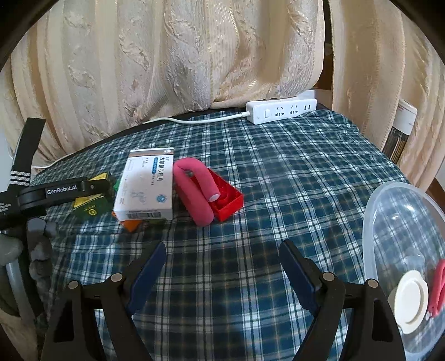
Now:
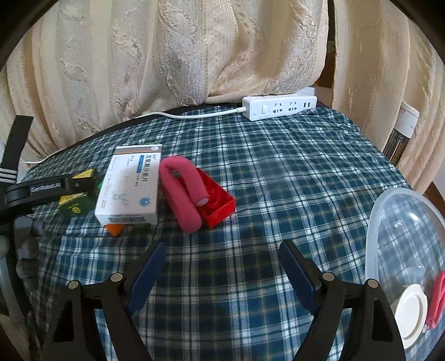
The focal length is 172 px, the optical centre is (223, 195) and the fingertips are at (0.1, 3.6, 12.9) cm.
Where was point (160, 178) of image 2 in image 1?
[174, 178]
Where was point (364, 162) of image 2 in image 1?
[362, 160]
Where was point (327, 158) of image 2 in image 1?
[327, 157]
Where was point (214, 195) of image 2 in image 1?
[224, 192]
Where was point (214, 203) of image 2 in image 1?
[224, 199]
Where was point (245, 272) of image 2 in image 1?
[254, 260]
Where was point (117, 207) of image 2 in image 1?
[135, 204]
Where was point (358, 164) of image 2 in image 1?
[356, 162]
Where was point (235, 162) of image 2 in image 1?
[241, 163]
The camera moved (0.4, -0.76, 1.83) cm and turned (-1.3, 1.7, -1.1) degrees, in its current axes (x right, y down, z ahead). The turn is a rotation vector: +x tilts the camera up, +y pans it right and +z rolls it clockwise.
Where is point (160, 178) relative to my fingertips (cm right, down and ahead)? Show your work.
In image 1: (174, 178)
Lens distortion: small
Corrected for the turn = (174, 178) rotated by (1.3, -1.7, 1.1) degrees = (169, 173)
Parallax in x = 169 − 160 = 9 px, too small to triangulate
Depth ≈ 16.8 cm
Right of the camera ≈ -6.5 cm
Down from the camera ≈ -1.7 cm
Offset = (right, down, depth) − fingertips = (-6.5, -1.7, 16.8) − (0.1, 3.6, 12.9) = (-6.6, -5.3, 3.9) cm
Is that point where the fingertips would close? no
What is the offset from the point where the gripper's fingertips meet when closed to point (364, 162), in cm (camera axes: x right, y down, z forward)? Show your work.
In image 1: (362, 160)
Lens distortion: too large to triangulate
Depth ≈ 20.8 cm
Right of the camera ≈ 23.2 cm
Down from the camera ≈ -5.4 cm
Offset = (right, down, depth) − fingertips = (23.2, -5.4, 20.8) − (0.1, 3.6, 12.9) = (23.1, -9.0, 7.9) cm
Is that point where the fingertips would close? no
